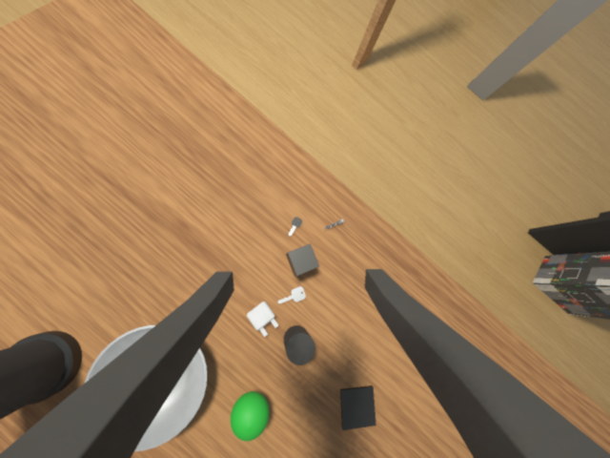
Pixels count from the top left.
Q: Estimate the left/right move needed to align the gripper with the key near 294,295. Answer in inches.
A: Left by 0.3 in.
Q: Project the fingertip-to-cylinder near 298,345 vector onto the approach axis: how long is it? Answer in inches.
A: 6.7 in.
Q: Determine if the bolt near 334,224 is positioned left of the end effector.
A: No.
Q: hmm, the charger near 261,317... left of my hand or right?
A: Left.
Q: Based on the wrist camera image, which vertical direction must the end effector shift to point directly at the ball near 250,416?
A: Down.
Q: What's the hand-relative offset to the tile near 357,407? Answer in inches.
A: Right by 3.8 in, down by 13.0 in, forward by 7.0 in.
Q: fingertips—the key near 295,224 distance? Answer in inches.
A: 12.0 in.
